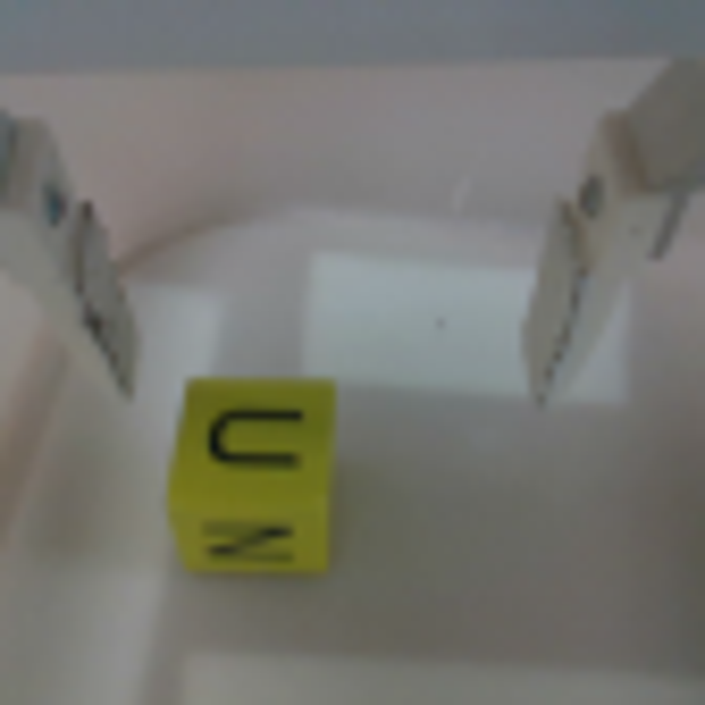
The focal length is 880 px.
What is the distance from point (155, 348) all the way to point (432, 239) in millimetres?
93

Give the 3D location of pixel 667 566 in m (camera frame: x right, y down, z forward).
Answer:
(0.074, 0.052, 0.215)

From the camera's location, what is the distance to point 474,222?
0.927 feet

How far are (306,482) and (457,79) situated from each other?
12.6 cm

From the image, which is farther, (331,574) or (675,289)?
(675,289)

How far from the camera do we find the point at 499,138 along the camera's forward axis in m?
0.261

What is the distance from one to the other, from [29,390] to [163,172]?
0.075 metres

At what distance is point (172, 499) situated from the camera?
184mm

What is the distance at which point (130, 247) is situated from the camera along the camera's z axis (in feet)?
0.886

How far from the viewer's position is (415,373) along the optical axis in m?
0.247

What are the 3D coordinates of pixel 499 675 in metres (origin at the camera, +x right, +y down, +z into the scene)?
(0.031, 0.071, 0.196)

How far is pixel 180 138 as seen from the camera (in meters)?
0.257

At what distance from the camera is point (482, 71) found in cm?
24.4

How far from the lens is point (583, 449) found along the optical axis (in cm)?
23.5

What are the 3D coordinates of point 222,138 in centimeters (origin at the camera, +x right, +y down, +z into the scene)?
(-4.1, -6.4, 26.2)

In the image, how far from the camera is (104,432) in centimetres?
23.1

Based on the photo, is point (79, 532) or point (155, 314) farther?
point (155, 314)

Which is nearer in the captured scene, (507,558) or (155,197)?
(507,558)

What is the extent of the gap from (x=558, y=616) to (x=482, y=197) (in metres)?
0.132

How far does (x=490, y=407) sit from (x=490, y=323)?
1.18 inches

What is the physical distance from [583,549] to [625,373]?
0.190 feet
